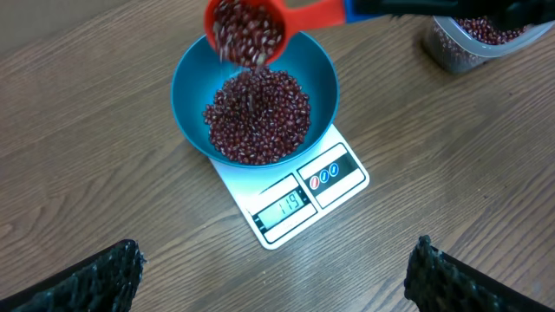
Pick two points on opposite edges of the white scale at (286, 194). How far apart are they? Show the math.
Actual span ≈ 15.1 cm
Edge pixels: (239, 207), (344, 140)
Span in pixels = √((344 − 239)² + (207 − 140)²) = 125 px
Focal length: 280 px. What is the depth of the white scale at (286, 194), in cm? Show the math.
Depth = focal length × actual span ÷ span in pixels = 280 × 15.1 ÷ 125 = 33.8 cm
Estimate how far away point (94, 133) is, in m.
0.374
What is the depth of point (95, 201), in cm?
34.5
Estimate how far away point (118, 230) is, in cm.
33.4
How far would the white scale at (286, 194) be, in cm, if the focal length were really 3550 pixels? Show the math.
Depth = focal length × actual span ÷ span in pixels = 3550 × 15.1 ÷ 125 = 428.8 cm
